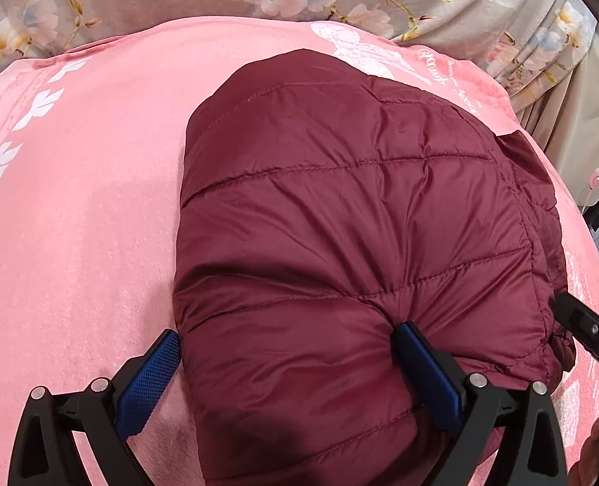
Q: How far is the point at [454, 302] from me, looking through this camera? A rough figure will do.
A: 11cm, roughly.
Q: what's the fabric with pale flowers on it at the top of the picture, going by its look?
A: a greyish beige floral cloth
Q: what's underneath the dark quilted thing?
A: a pink cloth with white print on it is underneath it.
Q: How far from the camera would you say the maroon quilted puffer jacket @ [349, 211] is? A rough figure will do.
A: Looks like 11cm.
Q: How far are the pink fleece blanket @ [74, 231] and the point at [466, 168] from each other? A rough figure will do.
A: They're about 28cm apart.
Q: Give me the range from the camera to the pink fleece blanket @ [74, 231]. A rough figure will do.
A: Somewhere near 15cm.
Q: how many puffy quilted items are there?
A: there is just one.
